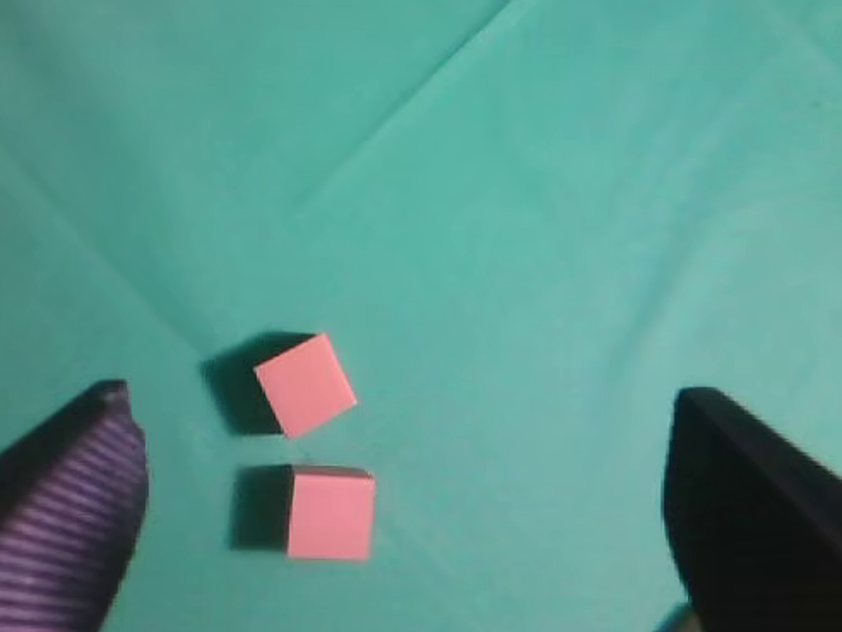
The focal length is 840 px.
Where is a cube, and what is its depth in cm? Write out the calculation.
Pixel: (305, 384)
Edges: (289, 351), (324, 422)
Size in pixels = sqrt((324 - 289)^2 + (422 - 351)^2) = 79 px
Actual size ≈ 2.9 cm
Distance from the camera = focal length * actual size / size in pixels = 840 * 2.9 / 79 = 30.8 cm
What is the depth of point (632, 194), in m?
0.384
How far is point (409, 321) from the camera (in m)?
0.348
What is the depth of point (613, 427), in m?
0.361
